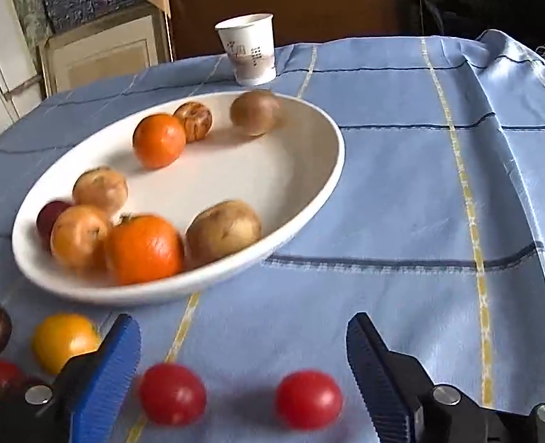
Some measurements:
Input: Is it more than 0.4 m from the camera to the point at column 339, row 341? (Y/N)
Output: N
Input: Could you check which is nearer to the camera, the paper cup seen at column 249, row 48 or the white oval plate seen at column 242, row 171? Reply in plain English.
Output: Checking the paper cup seen at column 249, row 48 against the white oval plate seen at column 242, row 171, the one with less depth is the white oval plate.
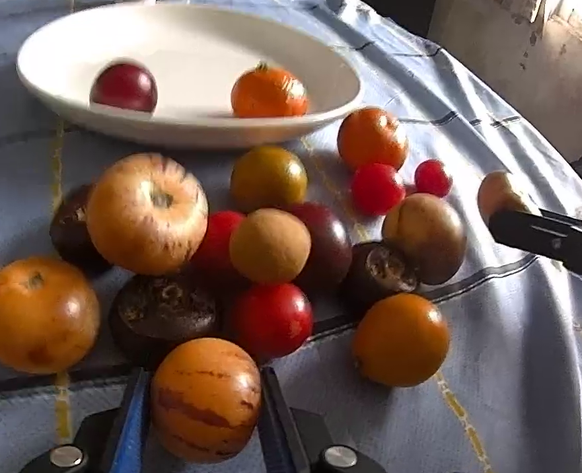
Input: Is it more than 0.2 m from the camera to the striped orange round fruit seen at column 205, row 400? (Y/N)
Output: N
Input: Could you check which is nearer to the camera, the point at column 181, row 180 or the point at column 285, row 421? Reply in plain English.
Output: Checking the point at column 181, row 180 against the point at column 285, row 421, the one with less depth is the point at column 285, row 421.
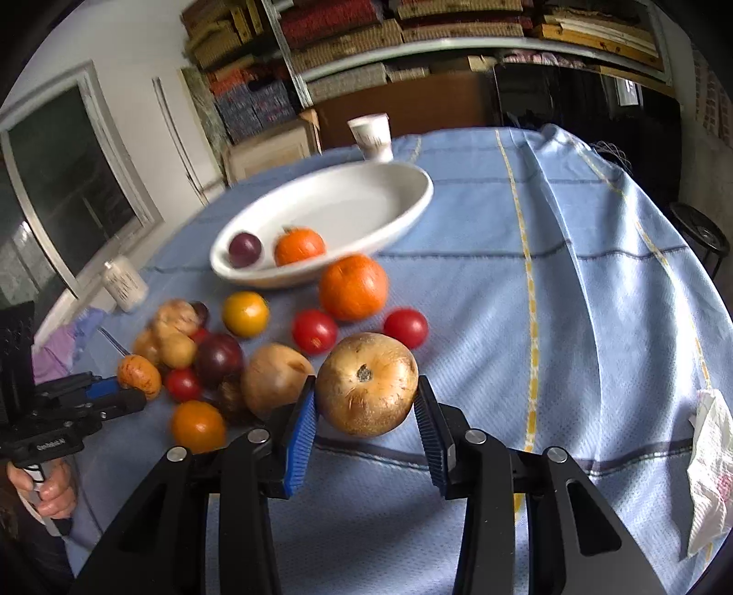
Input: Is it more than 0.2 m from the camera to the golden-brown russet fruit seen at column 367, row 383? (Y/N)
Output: N
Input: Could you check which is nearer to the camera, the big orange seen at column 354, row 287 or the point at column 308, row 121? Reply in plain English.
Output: Checking the big orange seen at column 354, row 287 against the point at column 308, row 121, the one with less depth is the big orange seen at column 354, row 287.
